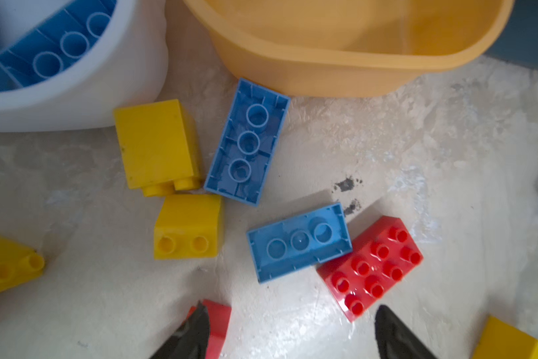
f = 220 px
Query: Should the red lego at pixel (360, 275) go left or right if it is to be horizontally centred in this photo?
Result: left
Query: In this photo, which way must the red lego at pixel (360, 275) travel vertically to reach the blue brick at pixel (241, 163): up or down?
Result: up
Query: Could you check if the blue brick at pixel (241, 163) is to the left or right of the red lego at pixel (360, 275) in this image?
Result: left
